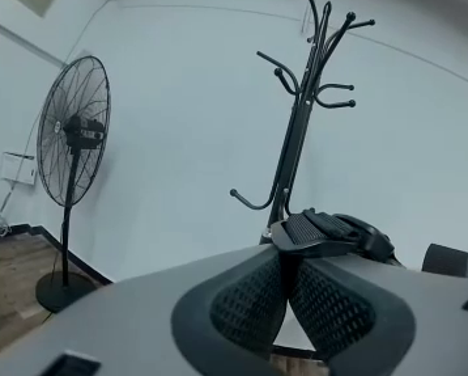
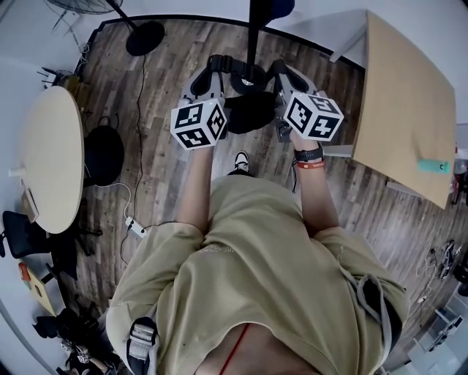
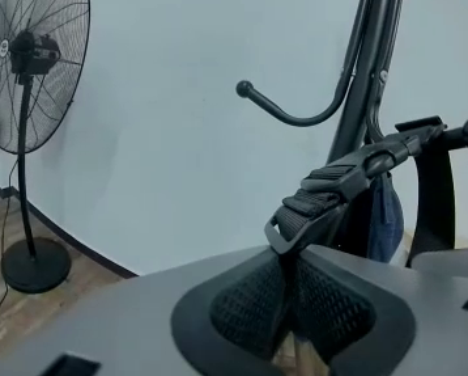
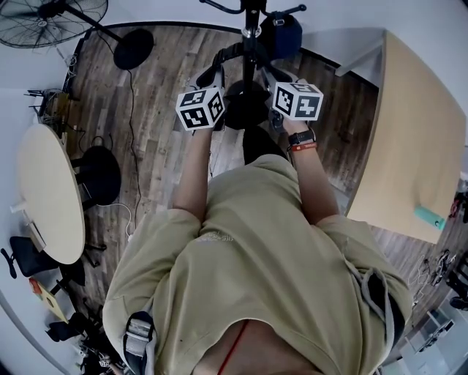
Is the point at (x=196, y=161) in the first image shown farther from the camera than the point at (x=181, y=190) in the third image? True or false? true
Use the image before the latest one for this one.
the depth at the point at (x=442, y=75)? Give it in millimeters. 489 millimeters
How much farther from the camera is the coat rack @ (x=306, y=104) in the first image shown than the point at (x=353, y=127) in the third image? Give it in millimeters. 318 millimeters
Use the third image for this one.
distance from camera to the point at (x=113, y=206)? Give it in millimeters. 1045 millimeters
